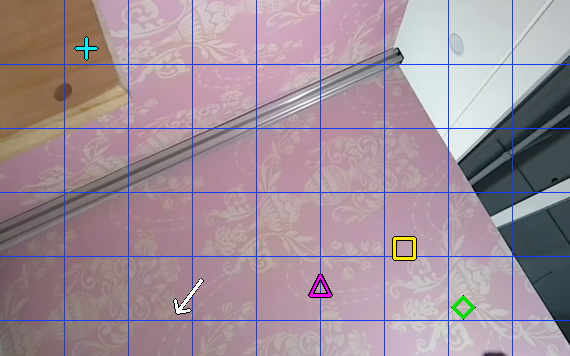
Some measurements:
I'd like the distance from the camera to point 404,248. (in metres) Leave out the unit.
0.845

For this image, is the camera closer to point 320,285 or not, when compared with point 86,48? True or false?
false

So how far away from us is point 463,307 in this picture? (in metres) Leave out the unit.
0.812

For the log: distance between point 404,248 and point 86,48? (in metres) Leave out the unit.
0.766

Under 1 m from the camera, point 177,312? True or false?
true

